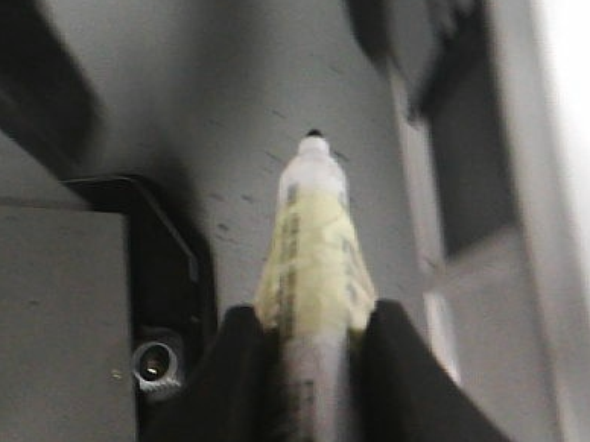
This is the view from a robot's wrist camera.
**Question:** Roughly how far is the spot at pixel (201, 55) from the spot at pixel (204, 23) in the actual scene in centimeters?
**Answer:** roughly 5.4 centimeters

**Question:** Roughly how far is the spot at pixel (40, 245) from the spot at pixel (563, 333) in the actual scene in centimeters?
**Answer:** roughly 55.0 centimeters

**Question:** Roughly how far is the spot at pixel (148, 52) from the spot at pixel (120, 35) in the actual scene in centimeters?
**Answer:** roughly 5.2 centimeters

**Question:** which one is more distant the spot at pixel (148, 52) or the spot at pixel (563, 333)
**Answer:** the spot at pixel (148, 52)

**Question:** If I'm looking through this camera, how far away is the spot at pixel (120, 35) in centimeters?
**Answer:** roughly 115.8 centimeters

**Question:** Which of these is closer to the viewer: the spot at pixel (40, 245) or the spot at pixel (204, 23)?
**Answer:** the spot at pixel (40, 245)

